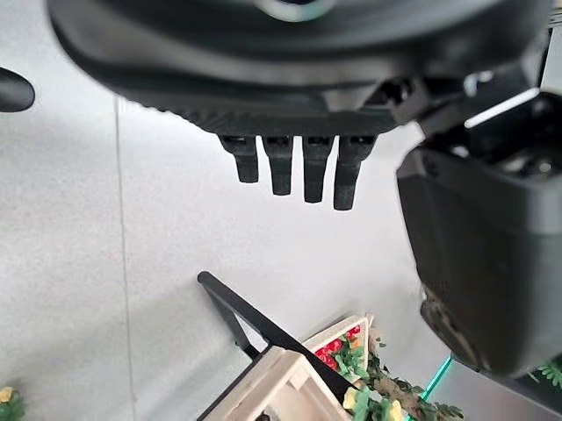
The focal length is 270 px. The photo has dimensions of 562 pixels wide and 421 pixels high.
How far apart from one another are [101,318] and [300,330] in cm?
66.8

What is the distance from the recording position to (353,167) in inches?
4.92

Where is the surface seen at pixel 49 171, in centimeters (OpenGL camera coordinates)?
(-41.4, 8.2, -44.8)

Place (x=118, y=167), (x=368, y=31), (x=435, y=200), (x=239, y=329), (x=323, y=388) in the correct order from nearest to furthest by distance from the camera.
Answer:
(x=368, y=31)
(x=435, y=200)
(x=323, y=388)
(x=118, y=167)
(x=239, y=329)

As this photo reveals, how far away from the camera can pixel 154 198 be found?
56.7cm

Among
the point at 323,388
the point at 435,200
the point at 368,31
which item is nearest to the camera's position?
the point at 368,31

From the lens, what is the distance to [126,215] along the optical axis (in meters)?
0.538

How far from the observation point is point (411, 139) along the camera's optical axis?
4.375 ft

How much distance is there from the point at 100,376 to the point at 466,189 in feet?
2.499

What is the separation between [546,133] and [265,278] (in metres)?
0.820

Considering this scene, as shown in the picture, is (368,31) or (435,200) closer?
(368,31)

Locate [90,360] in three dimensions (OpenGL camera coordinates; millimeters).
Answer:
(-423, -292, -547)

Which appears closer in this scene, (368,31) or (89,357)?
(368,31)

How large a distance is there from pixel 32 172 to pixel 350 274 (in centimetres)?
107.5

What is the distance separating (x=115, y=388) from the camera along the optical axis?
1.944 ft

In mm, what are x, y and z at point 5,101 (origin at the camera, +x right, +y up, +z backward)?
(-427, 175, -384)

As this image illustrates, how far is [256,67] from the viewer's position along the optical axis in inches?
1.98

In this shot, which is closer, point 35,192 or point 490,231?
point 490,231

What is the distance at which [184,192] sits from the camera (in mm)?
608

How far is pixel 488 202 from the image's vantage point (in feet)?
0.200

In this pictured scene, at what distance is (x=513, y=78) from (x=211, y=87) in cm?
6.3

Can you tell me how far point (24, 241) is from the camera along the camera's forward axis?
0.445m

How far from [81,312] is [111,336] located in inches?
3.41
